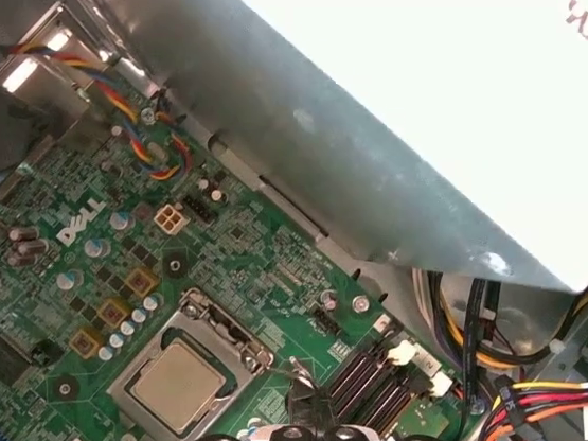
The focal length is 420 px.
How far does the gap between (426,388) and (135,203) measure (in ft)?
0.51

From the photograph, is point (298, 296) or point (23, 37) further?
point (298, 296)

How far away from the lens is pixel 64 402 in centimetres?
18.8

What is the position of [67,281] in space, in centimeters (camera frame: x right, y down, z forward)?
(-10.1, 2.7, 18.3)

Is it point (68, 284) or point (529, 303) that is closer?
point (68, 284)

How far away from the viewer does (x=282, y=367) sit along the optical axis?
19.4 cm

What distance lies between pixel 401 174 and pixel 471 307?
14.0 centimetres

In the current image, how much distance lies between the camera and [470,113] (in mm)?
58

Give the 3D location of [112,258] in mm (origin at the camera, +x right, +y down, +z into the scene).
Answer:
(-85, 18, 194)

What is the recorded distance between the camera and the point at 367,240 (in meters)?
0.14

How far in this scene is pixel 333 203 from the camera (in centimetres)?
13.5

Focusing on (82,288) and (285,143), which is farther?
(82,288)

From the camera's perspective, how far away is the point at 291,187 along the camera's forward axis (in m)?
0.18

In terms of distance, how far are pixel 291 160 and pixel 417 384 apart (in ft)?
0.38

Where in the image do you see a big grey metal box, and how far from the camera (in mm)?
[371, 175], 80 mm

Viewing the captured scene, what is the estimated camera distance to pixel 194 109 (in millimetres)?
191

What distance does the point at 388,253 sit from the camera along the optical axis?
13.6 cm

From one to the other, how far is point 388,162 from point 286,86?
0.075 feet
